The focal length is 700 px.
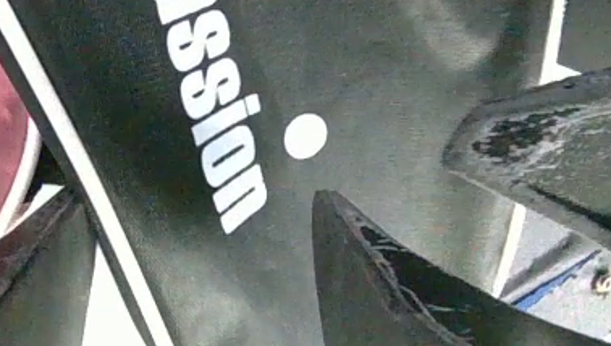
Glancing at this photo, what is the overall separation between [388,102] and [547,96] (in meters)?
0.06

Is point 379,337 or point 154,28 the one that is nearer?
point 379,337

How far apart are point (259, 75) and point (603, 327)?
0.27 m

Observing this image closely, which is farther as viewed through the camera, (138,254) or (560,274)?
(560,274)

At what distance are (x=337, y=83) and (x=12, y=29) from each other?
7.5 cm

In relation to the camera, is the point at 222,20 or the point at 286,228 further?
the point at 286,228

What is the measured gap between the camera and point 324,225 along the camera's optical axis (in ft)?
0.47

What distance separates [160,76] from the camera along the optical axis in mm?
131

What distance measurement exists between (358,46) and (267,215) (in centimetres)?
4.3

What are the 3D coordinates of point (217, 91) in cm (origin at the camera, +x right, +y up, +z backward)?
(-1.8, 1.7, -14.1)

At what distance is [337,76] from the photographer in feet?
0.52

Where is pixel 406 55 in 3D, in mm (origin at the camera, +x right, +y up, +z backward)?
(23, 28, -165)

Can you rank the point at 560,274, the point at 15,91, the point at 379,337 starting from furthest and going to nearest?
the point at 560,274, the point at 15,91, the point at 379,337

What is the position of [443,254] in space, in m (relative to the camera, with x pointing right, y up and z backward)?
(0.036, -0.022, -0.197)

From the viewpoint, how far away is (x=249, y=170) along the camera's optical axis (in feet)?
0.50

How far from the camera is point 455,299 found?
9.2cm

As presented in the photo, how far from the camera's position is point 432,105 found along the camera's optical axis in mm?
174

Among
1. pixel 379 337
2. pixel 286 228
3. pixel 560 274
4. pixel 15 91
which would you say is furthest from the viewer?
pixel 560 274

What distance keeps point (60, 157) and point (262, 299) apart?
63 millimetres

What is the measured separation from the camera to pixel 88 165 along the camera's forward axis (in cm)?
12.6

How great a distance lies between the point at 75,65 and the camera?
118 mm

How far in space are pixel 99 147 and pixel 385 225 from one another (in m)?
0.08

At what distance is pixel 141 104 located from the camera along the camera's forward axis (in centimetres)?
13.0
